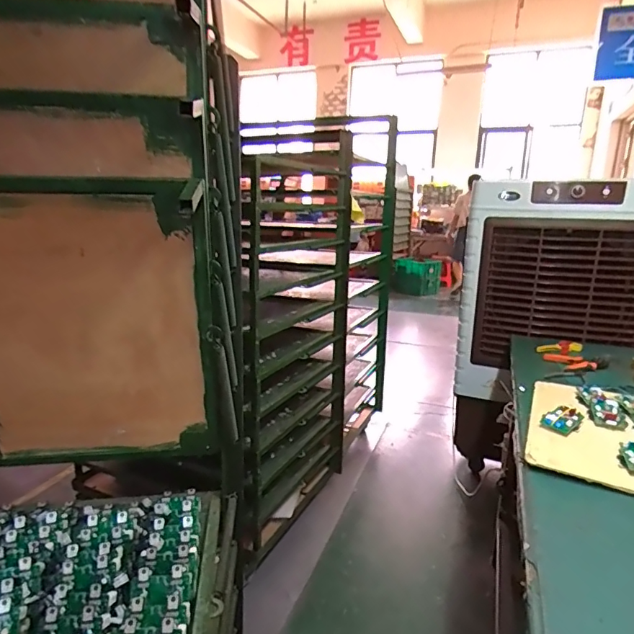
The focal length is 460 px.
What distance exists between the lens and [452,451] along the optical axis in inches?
90.00

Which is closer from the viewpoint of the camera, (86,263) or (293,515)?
(86,263)

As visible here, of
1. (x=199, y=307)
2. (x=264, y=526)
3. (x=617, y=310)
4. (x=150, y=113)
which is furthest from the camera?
(x=617, y=310)

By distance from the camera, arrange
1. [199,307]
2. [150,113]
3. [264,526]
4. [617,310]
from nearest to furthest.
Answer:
[150,113] → [199,307] → [264,526] → [617,310]

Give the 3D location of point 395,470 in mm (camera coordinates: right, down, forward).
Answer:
(374, 725, 2178)

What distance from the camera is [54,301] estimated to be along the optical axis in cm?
77.6

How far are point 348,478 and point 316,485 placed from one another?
274 millimetres

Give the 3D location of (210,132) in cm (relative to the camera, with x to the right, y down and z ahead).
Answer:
(-17.9, -31.1, 77.3)

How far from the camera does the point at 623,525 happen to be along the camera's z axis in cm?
72.4

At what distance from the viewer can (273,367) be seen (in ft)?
4.568

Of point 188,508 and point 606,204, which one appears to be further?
point 606,204

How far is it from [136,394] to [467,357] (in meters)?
1.480

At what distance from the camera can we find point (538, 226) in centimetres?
173.4

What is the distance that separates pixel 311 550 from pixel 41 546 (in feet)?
3.658

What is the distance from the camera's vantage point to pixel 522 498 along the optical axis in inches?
31.51

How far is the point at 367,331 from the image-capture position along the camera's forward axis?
7.398 ft

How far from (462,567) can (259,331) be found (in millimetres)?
1106

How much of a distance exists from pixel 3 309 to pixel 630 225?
1870 mm

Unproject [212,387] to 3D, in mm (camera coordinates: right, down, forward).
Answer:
(-199, 134, 879)

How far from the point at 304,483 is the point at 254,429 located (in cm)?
47.5

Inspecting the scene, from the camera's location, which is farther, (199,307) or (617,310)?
(617,310)

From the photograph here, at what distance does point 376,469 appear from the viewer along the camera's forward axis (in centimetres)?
216.3

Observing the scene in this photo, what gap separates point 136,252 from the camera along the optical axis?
0.752m
